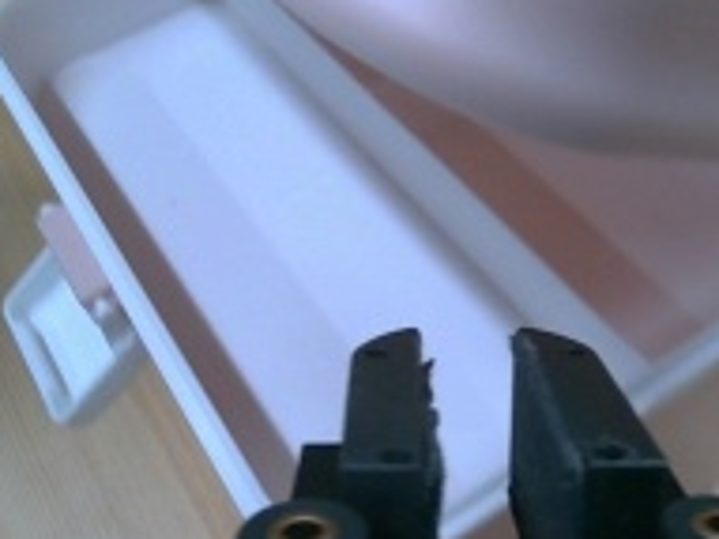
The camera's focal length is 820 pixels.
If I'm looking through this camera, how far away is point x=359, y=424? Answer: About 8.5 cm
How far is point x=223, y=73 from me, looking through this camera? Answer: About 26.6 cm
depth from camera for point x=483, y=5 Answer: About 8.5 cm
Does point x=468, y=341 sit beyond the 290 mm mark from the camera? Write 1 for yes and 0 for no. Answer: 0
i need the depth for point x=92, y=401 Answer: About 19.8 cm
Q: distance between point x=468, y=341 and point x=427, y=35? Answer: About 11.7 cm
